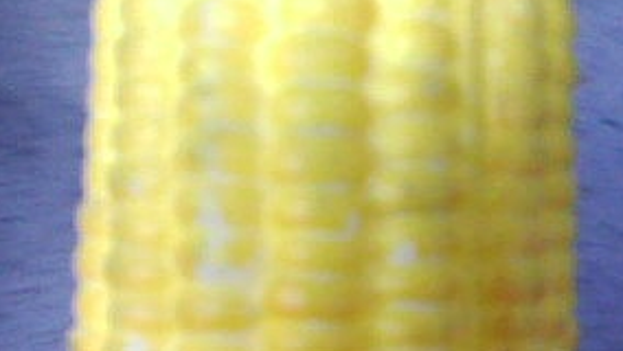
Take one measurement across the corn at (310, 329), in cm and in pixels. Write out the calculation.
Physical span ≈ 4.1 cm
Edge pixels: (73, 329), (575, 329)
Apparent span = 575 - 73 = 502 px
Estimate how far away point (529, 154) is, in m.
0.084
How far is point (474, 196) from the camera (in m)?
0.081
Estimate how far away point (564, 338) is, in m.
0.089
